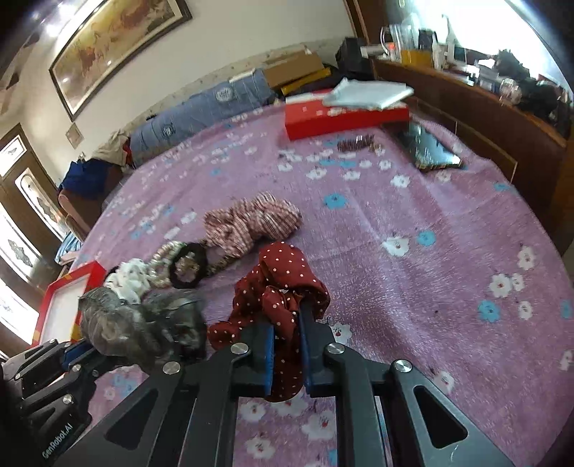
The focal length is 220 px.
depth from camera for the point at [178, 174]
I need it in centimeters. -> 44.6 centimeters.
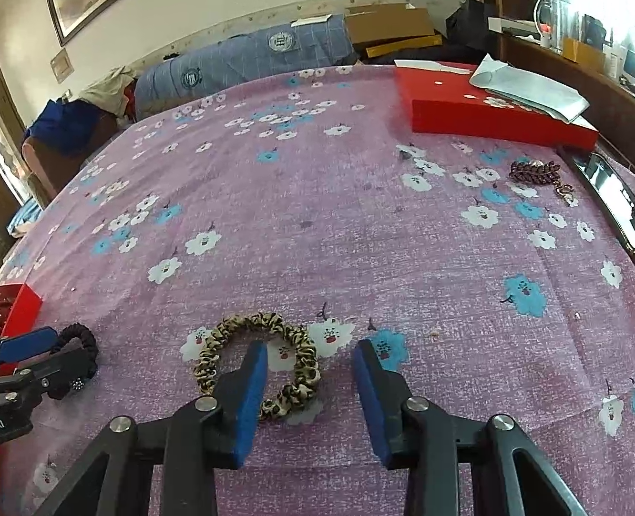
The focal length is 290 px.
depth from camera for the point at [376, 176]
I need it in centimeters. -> 21.8 centimeters.
